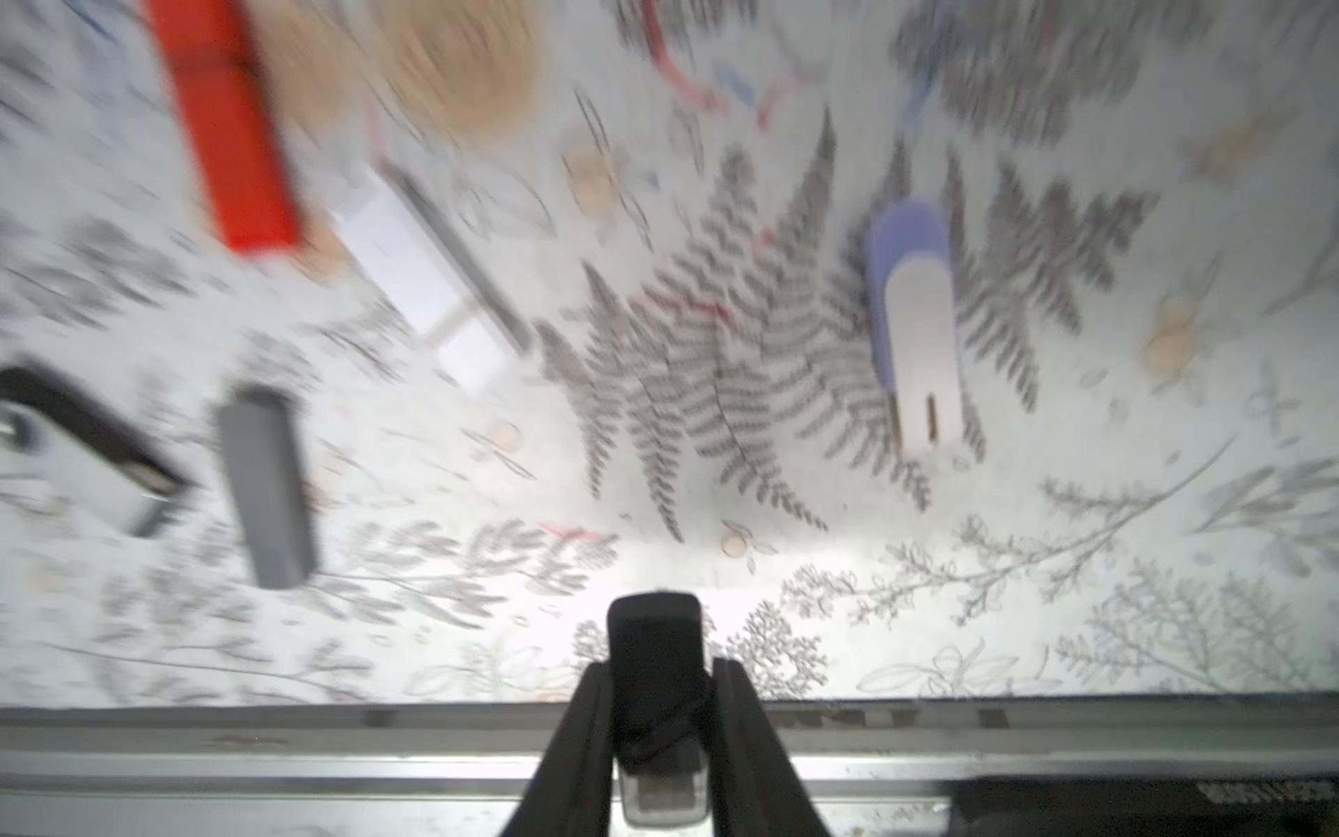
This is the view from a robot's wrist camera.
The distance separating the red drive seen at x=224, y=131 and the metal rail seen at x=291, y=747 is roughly seven inches.
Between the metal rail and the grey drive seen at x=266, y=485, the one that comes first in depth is the grey drive.
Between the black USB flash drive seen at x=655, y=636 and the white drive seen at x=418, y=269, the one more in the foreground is the black USB flash drive.
